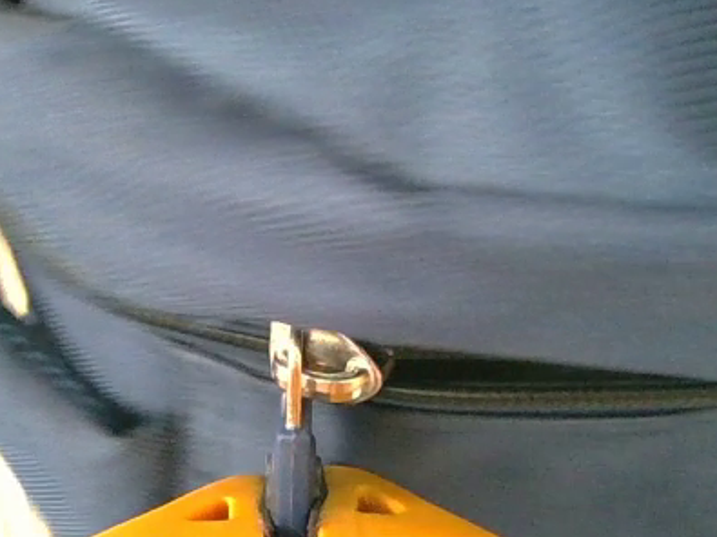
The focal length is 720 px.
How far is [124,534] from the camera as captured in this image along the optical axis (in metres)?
0.072

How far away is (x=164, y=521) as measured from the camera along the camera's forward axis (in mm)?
76

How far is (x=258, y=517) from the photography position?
7.8 cm

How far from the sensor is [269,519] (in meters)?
0.077

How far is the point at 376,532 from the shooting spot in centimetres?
7.5

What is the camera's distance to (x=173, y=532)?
7.3cm

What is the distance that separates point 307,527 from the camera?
0.076 metres
